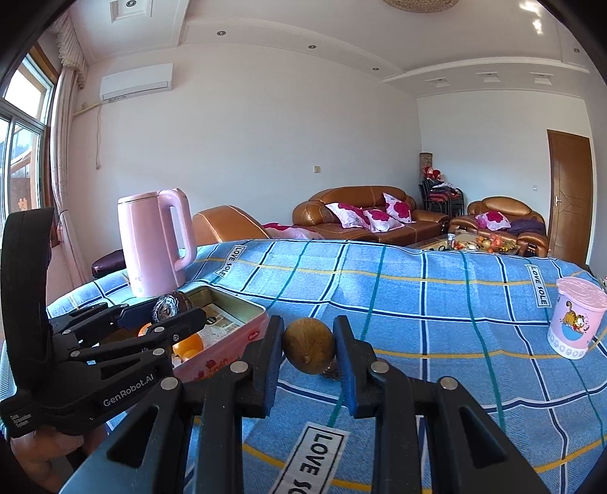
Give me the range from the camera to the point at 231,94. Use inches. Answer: 77 in
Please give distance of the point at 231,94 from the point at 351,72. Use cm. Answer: 194 cm
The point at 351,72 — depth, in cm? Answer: 262 cm
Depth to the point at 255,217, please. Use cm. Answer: 247 cm
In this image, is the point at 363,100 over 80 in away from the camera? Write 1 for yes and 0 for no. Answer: 1
